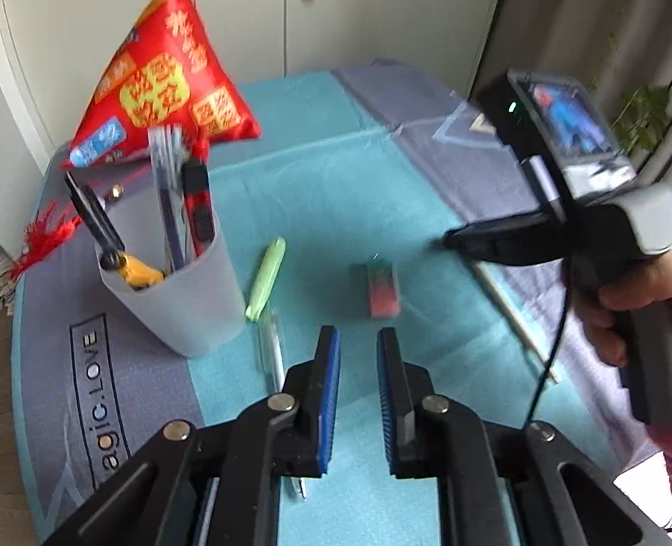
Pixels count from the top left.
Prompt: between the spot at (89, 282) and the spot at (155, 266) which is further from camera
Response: The spot at (89, 282).

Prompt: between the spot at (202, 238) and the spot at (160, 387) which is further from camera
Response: The spot at (160, 387).

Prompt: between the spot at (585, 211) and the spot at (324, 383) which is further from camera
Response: The spot at (585, 211).

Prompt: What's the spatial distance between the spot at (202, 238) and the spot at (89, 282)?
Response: Roughly 6.4 in.

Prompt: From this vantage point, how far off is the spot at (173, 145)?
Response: Roughly 6.0 in.

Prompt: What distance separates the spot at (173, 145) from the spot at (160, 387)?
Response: Roughly 6.2 in.

